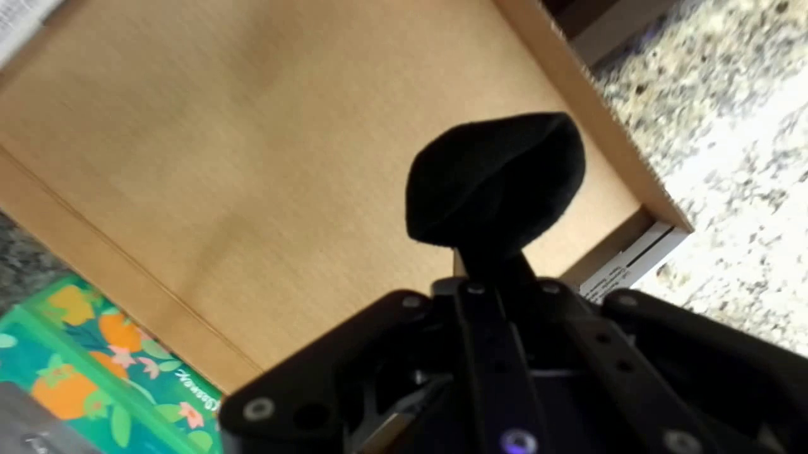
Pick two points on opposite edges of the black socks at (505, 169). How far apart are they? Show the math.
Physical size ~ 5.3 cm
Opposite edges: (427, 243), (566, 113)
Size in pixels = sqrt((566 - 427)**2 + (243 - 113)**2) = 190 px
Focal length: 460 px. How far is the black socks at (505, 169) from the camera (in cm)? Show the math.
Depth = focal length * physical size / size in pixels = 460 * 5.3 / 190 = 12.8 cm
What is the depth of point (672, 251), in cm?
34.3
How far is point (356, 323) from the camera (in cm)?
11.2
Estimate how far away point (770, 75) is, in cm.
35.9
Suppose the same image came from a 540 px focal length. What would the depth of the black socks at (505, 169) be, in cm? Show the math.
Depth = focal length * physical size / size in pixels = 540 * 5.3 / 190 = 15.1 cm
